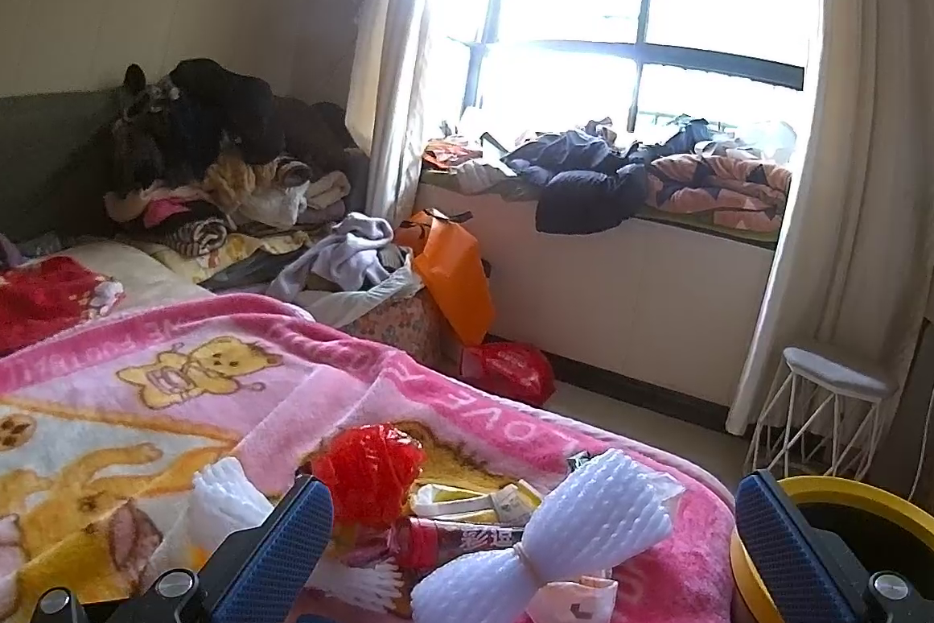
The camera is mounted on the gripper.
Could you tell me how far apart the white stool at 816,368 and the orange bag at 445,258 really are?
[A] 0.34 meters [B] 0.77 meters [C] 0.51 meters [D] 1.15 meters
D
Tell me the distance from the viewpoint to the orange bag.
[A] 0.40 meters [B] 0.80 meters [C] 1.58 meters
C
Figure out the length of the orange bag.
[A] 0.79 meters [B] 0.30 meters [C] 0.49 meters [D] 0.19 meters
C
